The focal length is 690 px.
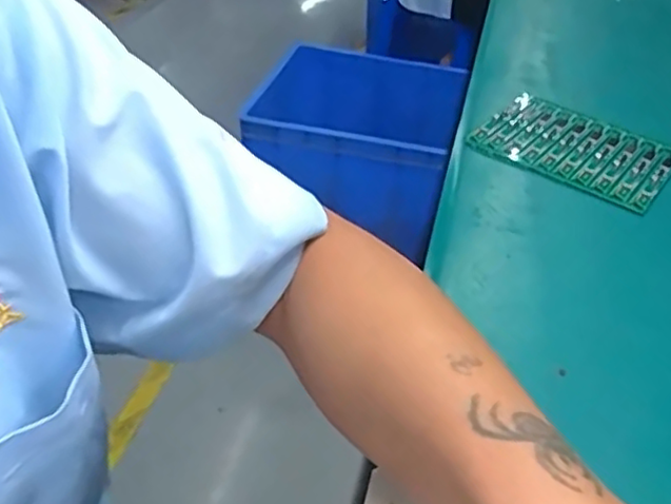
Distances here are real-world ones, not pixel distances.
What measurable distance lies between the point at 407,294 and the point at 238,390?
1022mm

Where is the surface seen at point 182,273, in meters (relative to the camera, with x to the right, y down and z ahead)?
(-0.067, 0.010, 0.321)

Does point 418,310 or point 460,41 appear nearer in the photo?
point 418,310

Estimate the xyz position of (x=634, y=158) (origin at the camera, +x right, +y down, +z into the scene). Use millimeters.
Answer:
(256, -80, 562)

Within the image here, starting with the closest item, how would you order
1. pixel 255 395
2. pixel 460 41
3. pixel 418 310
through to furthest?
pixel 418 310, pixel 255 395, pixel 460 41

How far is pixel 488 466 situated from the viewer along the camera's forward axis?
0.217 metres

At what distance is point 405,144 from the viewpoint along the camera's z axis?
4.473ft

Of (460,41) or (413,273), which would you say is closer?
(413,273)

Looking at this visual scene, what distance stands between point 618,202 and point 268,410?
87.9cm

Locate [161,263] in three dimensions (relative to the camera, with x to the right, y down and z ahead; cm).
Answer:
(-7.5, 0.5, 31.6)

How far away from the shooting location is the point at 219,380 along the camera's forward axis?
129.1 centimetres

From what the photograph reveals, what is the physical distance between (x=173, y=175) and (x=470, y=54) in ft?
4.963

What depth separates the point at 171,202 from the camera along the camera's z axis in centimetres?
30.3

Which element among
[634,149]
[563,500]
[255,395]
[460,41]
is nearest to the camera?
[563,500]

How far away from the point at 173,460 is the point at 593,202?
37.26 inches

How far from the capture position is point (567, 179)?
543 mm

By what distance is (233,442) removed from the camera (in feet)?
4.113

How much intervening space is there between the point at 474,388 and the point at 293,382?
1.053m

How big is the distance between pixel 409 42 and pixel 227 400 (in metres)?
1.070

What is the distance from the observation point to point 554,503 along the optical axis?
19.8cm

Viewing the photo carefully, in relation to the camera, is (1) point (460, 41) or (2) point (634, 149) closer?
(2) point (634, 149)

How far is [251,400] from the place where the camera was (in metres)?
1.279

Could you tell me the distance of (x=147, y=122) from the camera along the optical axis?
29.9 cm
